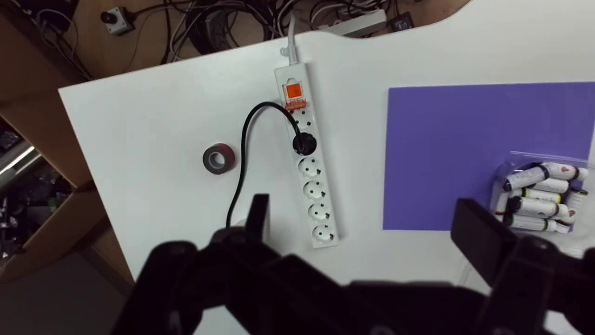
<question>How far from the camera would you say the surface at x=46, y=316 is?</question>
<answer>roughly 124.8 centimeters</answer>
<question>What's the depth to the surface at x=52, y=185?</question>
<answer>roughly 109.5 centimeters</answer>
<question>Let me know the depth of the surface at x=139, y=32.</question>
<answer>roughly 125.9 centimeters</answer>
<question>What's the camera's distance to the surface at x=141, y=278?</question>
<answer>roughly 9.4 centimeters</answer>
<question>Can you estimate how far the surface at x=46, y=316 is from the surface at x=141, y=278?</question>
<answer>roughly 153.7 centimeters</answer>
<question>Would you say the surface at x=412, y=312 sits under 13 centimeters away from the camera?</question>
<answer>yep</answer>
